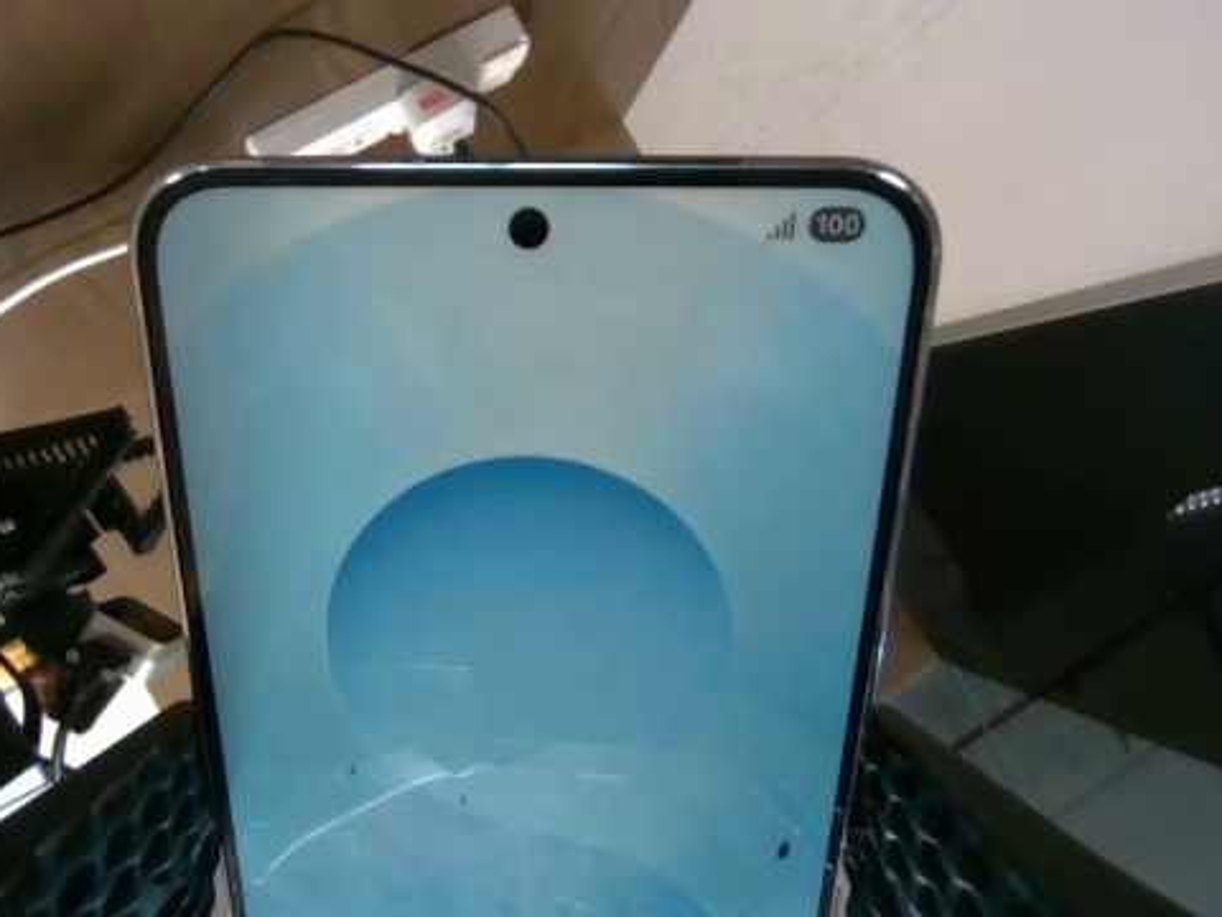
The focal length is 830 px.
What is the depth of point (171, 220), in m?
0.072
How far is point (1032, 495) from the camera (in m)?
0.818
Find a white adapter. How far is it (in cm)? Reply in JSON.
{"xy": [393, 103], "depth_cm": 54.5}
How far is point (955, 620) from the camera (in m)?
1.098
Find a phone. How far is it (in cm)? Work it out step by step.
Position in the image: (533, 378)
Edge pixels: (174, 538), (892, 538)
Apparent size = 892 − 174 = 718 px
True size ≈ 6.9 cm
Depth = focal length × true size / apparent size = 830 × 6.9 / 718 = 8.0 cm
